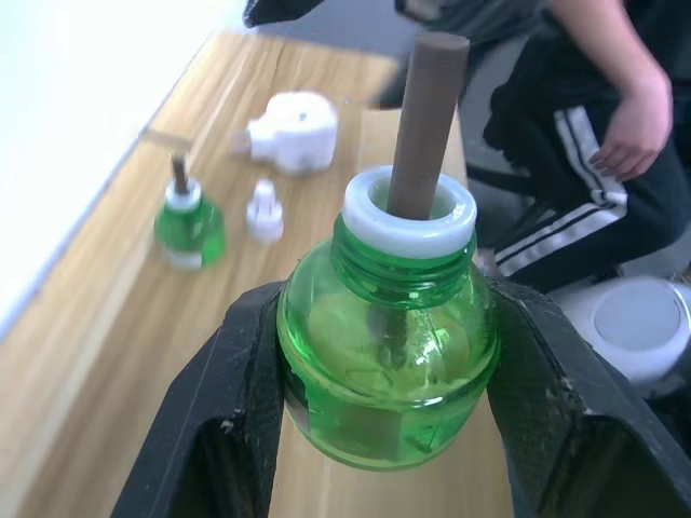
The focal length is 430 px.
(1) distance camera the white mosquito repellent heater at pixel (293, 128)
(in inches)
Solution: 13.2
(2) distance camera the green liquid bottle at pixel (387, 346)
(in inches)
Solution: 2.8
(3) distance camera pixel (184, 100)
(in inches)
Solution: 15.7
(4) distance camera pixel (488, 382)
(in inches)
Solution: 3.4
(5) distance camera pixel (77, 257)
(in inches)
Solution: 11.0
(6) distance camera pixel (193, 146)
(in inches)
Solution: 14.2
